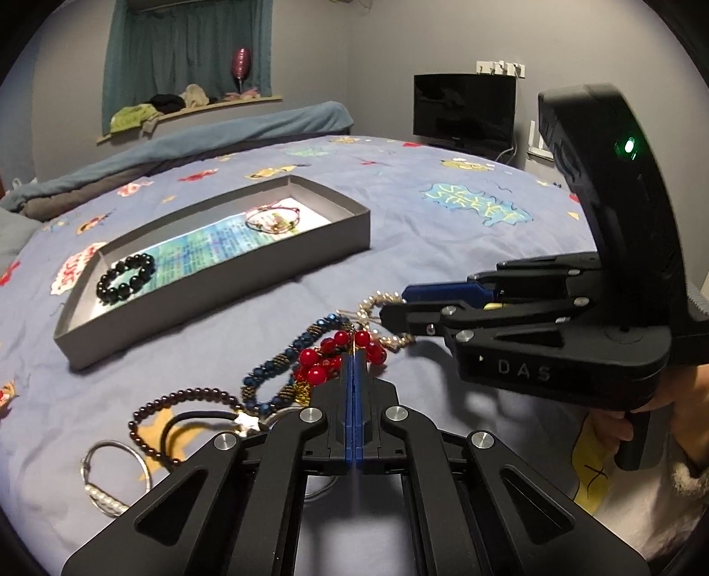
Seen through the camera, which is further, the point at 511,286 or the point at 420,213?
the point at 420,213

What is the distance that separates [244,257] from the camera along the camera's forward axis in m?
0.184

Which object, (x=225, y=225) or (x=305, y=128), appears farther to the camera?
(x=305, y=128)

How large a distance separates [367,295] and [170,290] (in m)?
0.138

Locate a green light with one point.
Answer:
(629,146)

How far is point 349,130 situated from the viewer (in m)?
1.239

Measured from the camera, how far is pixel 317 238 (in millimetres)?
213

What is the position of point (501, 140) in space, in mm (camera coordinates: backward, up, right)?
(-1152, 784, 775)

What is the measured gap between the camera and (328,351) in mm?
138

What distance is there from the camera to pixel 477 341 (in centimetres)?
9.0

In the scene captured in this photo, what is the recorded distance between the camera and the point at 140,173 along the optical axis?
0.799 meters

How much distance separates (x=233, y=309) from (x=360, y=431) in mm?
145

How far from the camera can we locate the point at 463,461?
6.3cm

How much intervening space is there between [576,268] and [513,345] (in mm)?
75

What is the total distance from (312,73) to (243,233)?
8.285ft

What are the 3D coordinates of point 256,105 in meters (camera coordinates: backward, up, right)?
(-1.869, 1.563, -0.834)

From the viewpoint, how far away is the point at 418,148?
0.802 meters

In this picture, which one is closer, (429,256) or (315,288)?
(315,288)
